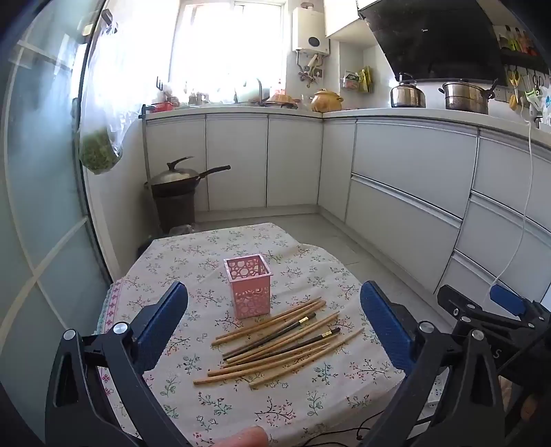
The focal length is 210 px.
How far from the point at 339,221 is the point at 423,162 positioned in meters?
0.784

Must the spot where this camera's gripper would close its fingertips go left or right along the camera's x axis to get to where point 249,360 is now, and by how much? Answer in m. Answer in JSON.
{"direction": "left", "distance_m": 0.043}

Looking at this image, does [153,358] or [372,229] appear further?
[372,229]

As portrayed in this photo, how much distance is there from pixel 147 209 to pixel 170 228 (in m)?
0.224

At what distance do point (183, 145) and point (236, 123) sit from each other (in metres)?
0.364

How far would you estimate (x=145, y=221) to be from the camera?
110.5 centimetres

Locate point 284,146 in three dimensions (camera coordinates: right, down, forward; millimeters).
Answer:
(60, -531, 1367)

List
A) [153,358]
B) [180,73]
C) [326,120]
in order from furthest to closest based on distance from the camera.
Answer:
1. [180,73]
2. [326,120]
3. [153,358]

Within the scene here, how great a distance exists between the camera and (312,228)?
4.671 feet

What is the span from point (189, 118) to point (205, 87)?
724 mm

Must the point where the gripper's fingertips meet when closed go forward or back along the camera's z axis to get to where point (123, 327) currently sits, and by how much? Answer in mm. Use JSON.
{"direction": "back", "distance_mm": 70}

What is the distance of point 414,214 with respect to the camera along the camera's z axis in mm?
747

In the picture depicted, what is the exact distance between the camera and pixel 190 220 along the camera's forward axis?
115.4 centimetres

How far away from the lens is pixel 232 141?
1259 mm

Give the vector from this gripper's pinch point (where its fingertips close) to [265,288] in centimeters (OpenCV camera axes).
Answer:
(-1.8, 8.0, 24.1)

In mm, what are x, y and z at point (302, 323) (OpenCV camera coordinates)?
(52, 189, 375)

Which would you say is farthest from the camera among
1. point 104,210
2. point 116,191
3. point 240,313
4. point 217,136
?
point 217,136

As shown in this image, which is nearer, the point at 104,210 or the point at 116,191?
the point at 104,210

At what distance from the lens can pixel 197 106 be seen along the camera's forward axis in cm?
155.2

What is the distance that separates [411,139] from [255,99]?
4.218 feet

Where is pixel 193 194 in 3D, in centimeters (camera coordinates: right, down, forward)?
(-46.0, -17.0, 111.4)

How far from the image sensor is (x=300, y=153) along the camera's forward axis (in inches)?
55.83

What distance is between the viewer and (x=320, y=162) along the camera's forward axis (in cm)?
148.5

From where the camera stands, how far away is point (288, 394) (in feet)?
0.784

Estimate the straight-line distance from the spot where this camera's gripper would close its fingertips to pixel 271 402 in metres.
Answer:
0.239

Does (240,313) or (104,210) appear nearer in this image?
(240,313)

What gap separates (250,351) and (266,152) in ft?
4.101
